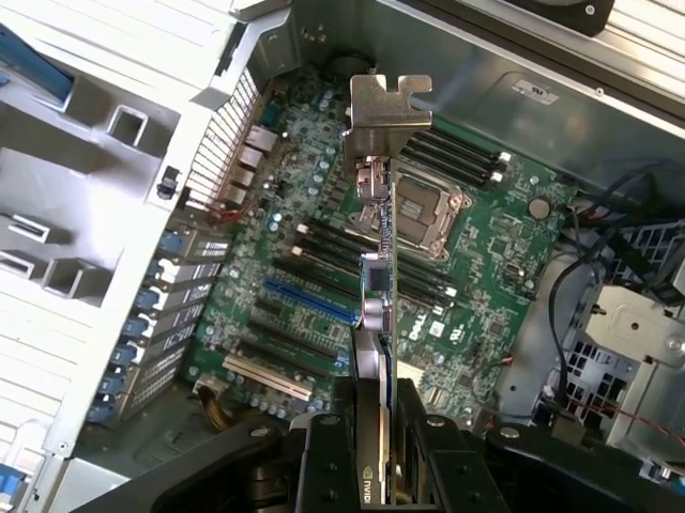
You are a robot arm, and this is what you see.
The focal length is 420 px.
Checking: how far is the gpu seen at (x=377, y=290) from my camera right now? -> 0.148 metres.
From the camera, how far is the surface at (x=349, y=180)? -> 0.396 metres.
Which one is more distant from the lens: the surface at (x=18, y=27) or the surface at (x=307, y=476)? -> The surface at (x=18, y=27).
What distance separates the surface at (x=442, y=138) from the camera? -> 0.397 metres.
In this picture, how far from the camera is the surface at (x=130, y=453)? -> 0.274 metres.
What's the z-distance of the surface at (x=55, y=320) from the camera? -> 0.414 metres.
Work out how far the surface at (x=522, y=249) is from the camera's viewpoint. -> 0.404 metres.
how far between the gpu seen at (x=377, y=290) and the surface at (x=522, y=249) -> 0.303 metres.
